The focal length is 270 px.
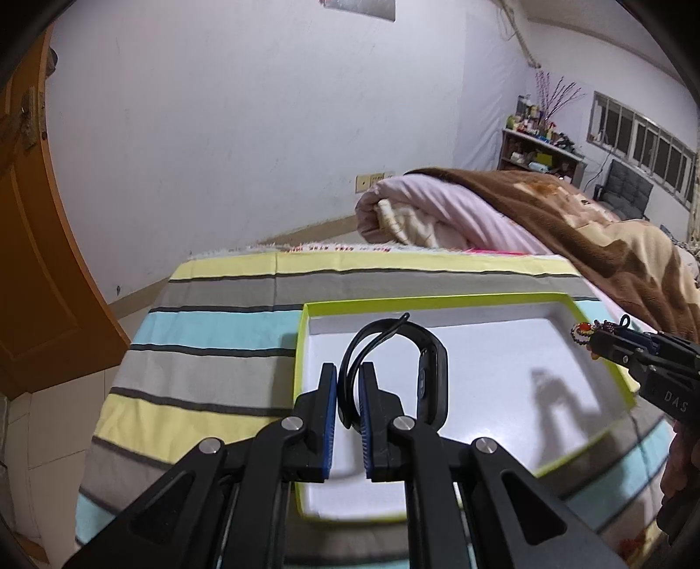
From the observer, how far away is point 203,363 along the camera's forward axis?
19.5cm

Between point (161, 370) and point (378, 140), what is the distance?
4.440ft

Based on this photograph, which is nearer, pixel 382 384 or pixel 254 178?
pixel 382 384

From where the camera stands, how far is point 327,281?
0.905 feet

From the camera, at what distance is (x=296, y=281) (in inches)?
10.81

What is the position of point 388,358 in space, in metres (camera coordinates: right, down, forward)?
(0.033, 0.045, 0.205)

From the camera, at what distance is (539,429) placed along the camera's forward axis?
5.85 inches

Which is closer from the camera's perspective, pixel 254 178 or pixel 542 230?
pixel 542 230

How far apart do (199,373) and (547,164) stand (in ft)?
8.38

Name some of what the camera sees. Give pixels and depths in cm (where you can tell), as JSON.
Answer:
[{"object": "beads", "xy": [584, 333]}, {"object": "rolled pink quilt", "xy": [438, 210], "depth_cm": 51.1}, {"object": "cluttered shelf", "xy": [538, 149], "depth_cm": 156.3}, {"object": "orange door", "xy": [31, 263]}, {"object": "black smart band", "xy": [431, 377]}]

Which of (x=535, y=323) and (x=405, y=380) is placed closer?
(x=405, y=380)

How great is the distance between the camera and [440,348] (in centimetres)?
13.2

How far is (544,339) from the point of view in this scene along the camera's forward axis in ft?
0.71

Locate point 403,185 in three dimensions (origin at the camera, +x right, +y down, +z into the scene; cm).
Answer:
(12.7, -25.8, 55.6)

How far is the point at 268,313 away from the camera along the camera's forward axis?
0.788 ft

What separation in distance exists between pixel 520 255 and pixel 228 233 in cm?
108.9

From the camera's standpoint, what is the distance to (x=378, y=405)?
91 millimetres

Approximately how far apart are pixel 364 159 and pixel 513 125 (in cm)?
153.1
